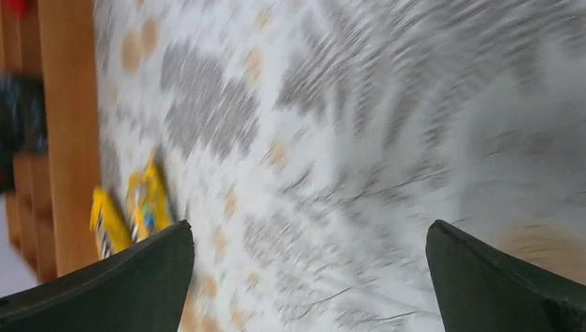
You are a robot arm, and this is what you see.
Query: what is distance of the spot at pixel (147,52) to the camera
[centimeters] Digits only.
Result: 35.4
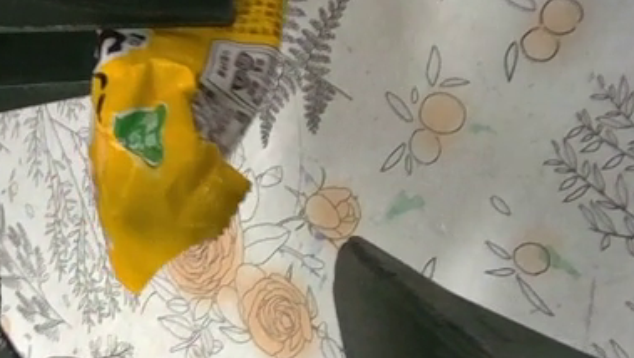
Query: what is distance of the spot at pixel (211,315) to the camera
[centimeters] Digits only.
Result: 25.0
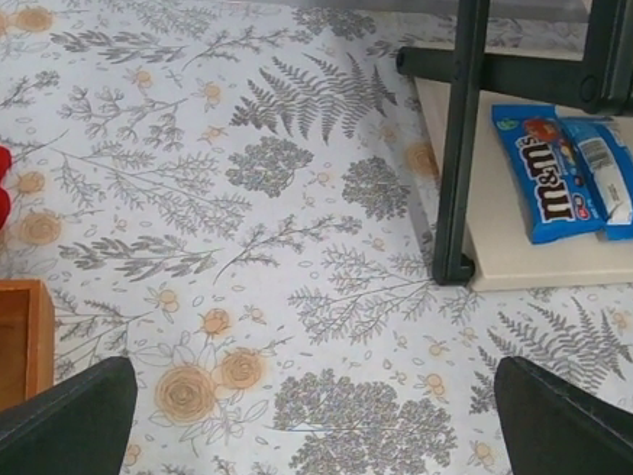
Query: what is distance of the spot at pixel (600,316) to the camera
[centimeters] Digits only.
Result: 50.9
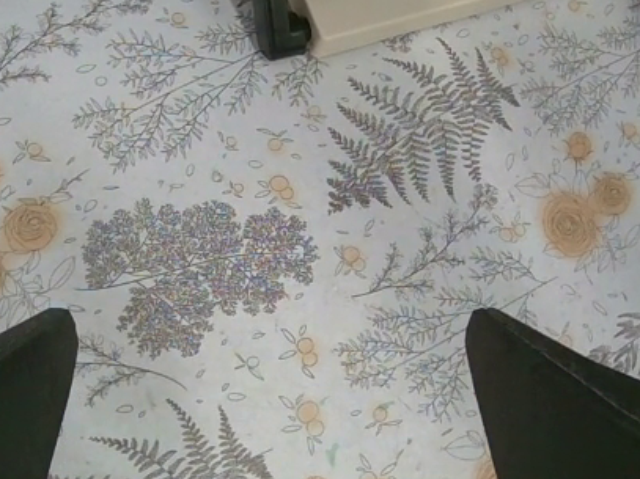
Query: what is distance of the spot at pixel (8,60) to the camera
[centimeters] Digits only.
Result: 36.9
